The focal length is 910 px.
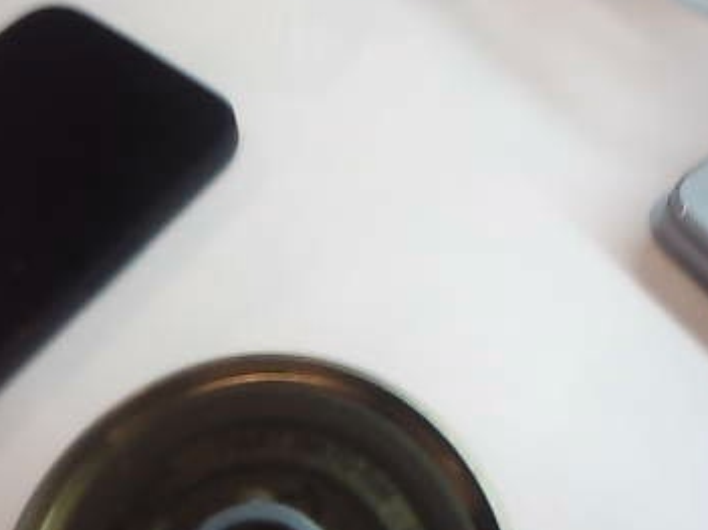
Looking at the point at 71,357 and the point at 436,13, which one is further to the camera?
the point at 436,13

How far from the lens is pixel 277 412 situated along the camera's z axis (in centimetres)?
9.9

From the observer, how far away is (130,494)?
0.323 ft

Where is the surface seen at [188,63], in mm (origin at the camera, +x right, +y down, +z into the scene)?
(-50, -61, 277)

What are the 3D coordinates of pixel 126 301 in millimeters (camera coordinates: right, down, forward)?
(-59, 9, 236)

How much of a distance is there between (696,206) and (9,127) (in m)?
0.182

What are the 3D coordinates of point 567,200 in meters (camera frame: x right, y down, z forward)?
(0.059, -0.018, 0.251)

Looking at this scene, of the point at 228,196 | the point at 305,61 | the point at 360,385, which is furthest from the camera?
the point at 305,61

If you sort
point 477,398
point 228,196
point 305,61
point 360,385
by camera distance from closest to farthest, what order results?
point 360,385 < point 477,398 < point 228,196 < point 305,61

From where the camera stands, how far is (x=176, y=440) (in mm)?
100

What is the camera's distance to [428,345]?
0.230 metres

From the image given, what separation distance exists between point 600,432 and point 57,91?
0.172 meters

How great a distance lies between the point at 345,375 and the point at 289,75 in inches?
7.44

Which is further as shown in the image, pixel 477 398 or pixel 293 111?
pixel 293 111

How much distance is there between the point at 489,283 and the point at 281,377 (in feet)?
0.475

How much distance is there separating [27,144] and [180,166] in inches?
1.69

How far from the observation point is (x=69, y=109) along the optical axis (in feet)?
0.835

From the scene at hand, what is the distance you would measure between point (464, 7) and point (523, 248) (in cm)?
9.0

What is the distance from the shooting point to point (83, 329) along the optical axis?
0.233 m

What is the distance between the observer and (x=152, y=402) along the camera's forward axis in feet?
0.332

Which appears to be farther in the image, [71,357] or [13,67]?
[13,67]

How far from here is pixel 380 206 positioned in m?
0.251

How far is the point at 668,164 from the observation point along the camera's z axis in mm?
257
